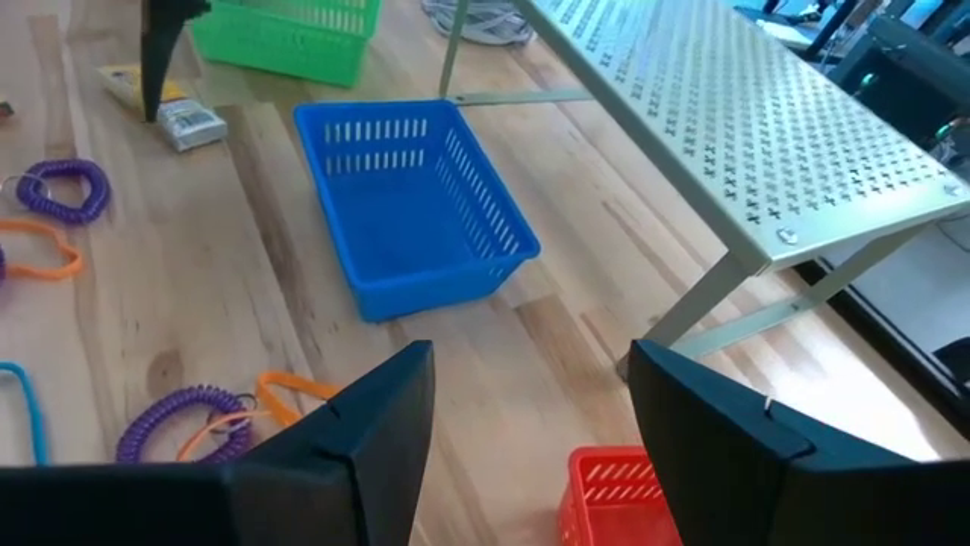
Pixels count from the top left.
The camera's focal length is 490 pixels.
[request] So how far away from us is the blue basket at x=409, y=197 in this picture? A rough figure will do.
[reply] 37 centimeters
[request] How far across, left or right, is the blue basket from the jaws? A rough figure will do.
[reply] 8 centimeters to the left
